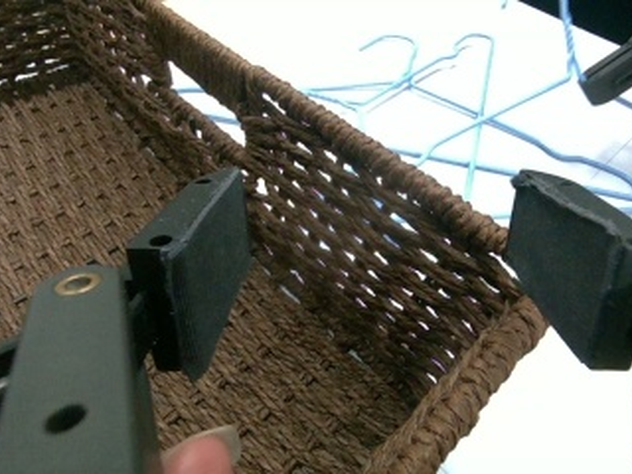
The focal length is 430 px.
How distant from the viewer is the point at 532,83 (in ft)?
1.39

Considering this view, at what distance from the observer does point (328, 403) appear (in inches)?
7.96

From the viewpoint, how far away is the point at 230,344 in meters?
0.22

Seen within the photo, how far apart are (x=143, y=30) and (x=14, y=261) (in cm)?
14.3

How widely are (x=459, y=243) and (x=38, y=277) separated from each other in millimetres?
218

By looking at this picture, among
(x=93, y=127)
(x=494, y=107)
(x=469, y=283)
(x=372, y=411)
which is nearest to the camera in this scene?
(x=469, y=283)

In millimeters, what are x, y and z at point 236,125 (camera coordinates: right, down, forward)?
(-62, -87, 341)

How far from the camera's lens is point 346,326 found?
0.22 metres

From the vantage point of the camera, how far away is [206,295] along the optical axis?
0.09m

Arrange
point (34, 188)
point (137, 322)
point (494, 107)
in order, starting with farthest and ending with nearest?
1. point (494, 107)
2. point (34, 188)
3. point (137, 322)

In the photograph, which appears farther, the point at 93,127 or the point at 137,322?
the point at 93,127

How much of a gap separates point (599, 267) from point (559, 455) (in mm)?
171

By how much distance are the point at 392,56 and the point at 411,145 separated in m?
0.14

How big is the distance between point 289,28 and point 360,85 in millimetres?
123

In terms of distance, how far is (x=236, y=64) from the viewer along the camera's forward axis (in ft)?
0.63

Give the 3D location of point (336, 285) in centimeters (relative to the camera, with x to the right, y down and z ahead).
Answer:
(1.0, 2.3, 20.2)

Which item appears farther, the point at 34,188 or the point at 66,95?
the point at 66,95

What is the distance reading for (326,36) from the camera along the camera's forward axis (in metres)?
0.45

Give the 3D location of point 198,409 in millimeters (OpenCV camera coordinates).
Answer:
(-53, 78, 198)

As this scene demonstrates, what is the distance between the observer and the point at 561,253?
0.278 feet

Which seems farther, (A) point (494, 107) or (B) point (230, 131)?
(A) point (494, 107)

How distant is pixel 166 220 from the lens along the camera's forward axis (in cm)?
8.6

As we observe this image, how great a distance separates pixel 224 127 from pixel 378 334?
217 mm
